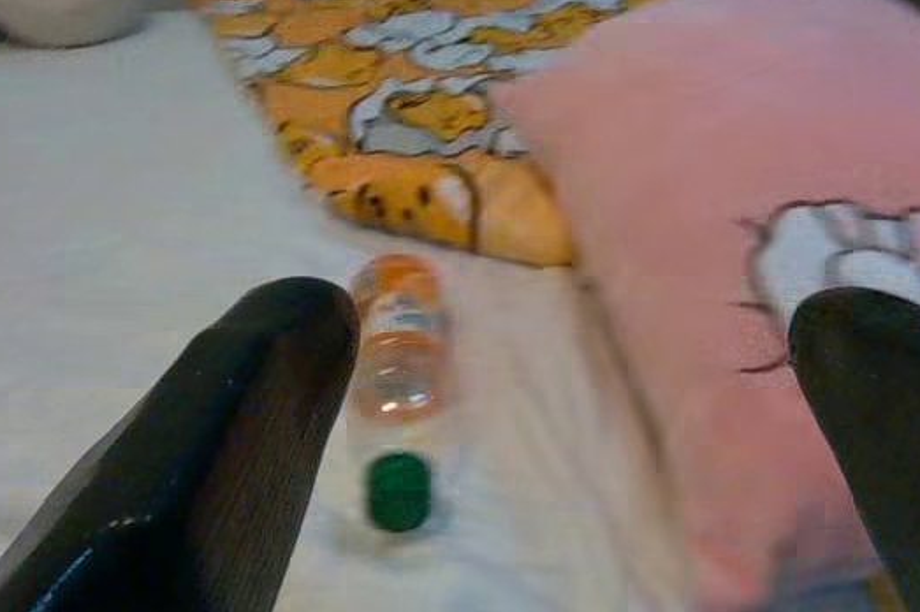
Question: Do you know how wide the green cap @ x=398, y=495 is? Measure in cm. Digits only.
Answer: 2.7

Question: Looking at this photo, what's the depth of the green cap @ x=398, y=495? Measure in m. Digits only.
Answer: 0.294

